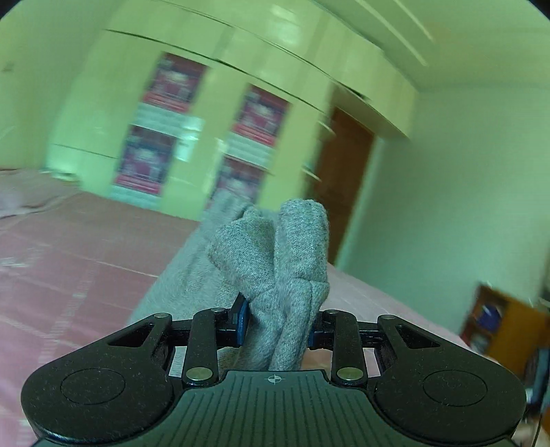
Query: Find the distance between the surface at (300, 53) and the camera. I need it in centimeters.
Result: 183.1
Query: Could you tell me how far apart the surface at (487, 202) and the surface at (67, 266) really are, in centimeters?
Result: 272.7
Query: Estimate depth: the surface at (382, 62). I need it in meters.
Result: 2.195
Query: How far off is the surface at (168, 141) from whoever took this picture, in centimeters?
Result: 166.3
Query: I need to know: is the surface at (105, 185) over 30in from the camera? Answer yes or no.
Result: Yes
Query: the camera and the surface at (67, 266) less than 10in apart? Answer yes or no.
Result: No
